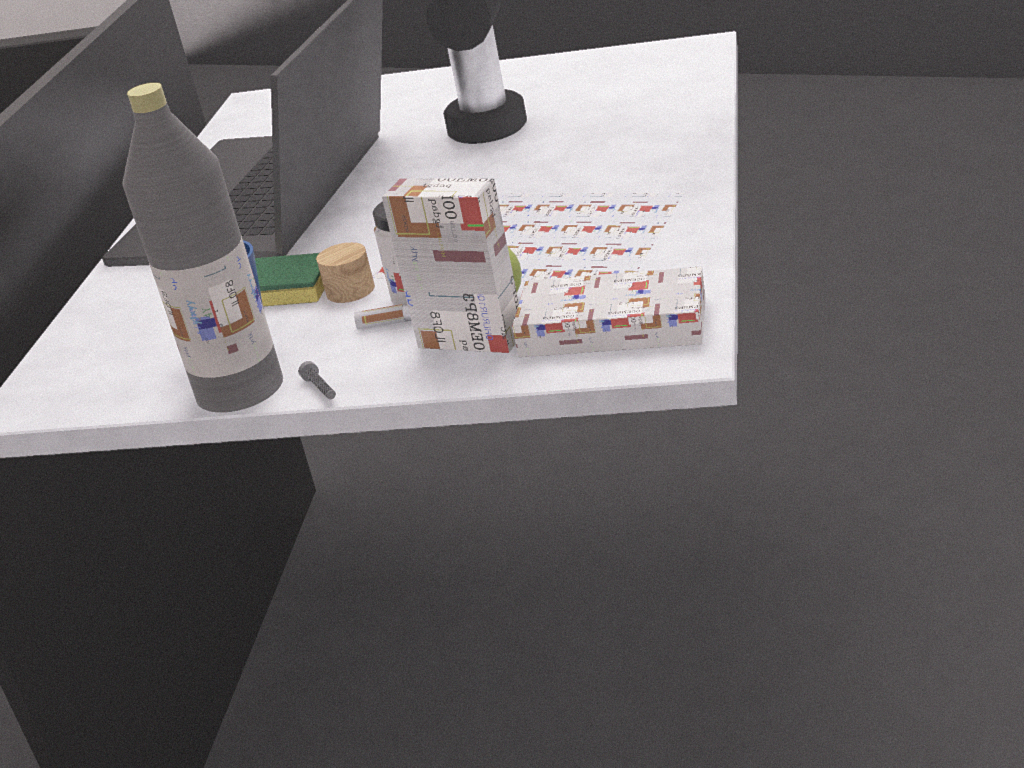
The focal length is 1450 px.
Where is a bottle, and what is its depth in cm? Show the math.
Position in the image: (198, 259)
Endpoints: (141, 85), (248, 407)
Size in pixels = √((248 - 141)² + (407 - 85)²) = 339 px
Physical size ≈ 31.7 cm
Distance from the camera = focal length · physical size / size in pixels = 1450 · 31.7 / 339 = 135.6 cm
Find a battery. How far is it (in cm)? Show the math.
Position in the image: (382, 316)
Endpoints: (354, 320), (408, 312)
Size in pixels = √((408 - 354)² + (320 - 312)²) = 55 px
Physical size ≈ 5.6 cm
Distance from the camera = focal length · physical size / size in pixels = 1450 · 5.6 / 55 = 147.6 cm
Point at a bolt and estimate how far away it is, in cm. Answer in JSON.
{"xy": [313, 376], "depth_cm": 139.3}
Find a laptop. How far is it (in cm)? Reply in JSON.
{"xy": [305, 136], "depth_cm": 165.6}
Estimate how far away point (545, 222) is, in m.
1.627
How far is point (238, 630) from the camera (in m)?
2.227
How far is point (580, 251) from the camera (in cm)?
155.1
